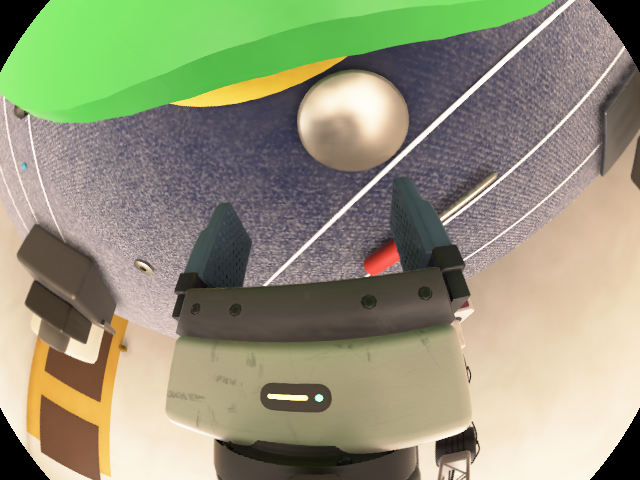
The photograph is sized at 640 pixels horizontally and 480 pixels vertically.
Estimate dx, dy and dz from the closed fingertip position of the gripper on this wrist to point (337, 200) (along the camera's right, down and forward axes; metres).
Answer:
(0.022, -0.024, 0.092)

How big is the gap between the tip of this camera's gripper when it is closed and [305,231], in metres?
0.128

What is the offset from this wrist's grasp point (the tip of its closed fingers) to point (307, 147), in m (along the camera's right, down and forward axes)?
(-0.006, -0.059, 0.036)

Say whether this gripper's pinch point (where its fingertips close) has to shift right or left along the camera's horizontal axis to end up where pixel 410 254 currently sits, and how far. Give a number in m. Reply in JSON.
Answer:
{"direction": "right", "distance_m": 0.047}

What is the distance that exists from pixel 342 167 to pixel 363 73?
3.25 inches

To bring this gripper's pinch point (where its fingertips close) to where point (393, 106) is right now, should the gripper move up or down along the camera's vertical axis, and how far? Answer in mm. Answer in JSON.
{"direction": "up", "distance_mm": 85}

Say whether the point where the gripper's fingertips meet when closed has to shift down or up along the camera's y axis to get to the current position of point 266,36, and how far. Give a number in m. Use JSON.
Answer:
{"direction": "up", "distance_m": 0.019}

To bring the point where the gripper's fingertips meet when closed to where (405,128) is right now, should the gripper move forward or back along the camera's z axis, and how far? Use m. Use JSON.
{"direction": "forward", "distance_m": 0.021}

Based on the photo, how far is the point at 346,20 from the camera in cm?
2.4

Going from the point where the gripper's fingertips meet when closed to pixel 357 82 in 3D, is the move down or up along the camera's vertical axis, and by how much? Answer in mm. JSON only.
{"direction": "up", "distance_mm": 95}

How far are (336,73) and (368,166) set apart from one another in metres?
0.085

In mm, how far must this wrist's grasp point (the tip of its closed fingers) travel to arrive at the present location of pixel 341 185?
89

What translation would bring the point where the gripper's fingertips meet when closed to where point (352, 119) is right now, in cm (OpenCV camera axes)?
(2.9, -7.5, 1.7)

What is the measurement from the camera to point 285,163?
18.7 cm

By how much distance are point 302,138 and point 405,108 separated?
8.6 cm

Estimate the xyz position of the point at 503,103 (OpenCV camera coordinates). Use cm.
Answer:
(17.4, -12.9, 12.4)

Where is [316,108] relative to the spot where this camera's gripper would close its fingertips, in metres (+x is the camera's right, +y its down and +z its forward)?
(0.001, -0.080, 0.010)

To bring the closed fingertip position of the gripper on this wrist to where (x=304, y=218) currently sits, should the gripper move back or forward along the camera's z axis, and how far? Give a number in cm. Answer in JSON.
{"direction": "forward", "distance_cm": 11.1}

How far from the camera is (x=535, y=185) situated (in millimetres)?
191

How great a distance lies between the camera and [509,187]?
0.199 meters
